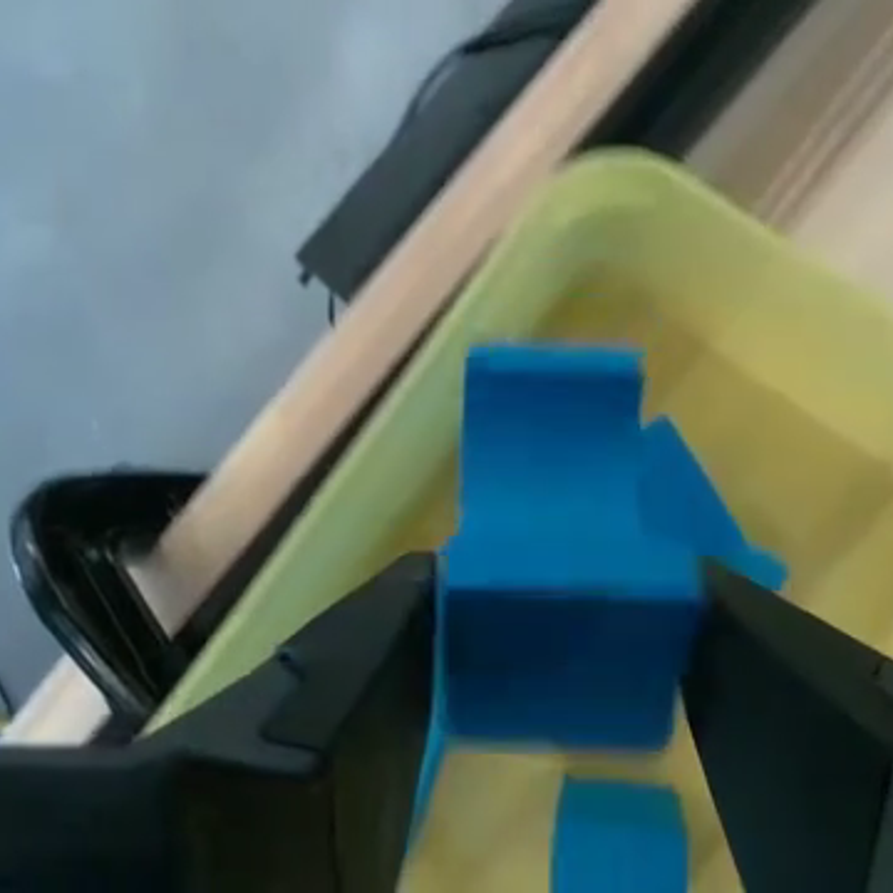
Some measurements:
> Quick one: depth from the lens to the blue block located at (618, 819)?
about 6.9 inches
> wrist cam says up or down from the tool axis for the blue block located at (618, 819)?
down
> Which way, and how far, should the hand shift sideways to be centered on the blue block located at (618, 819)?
right 0.7 inches
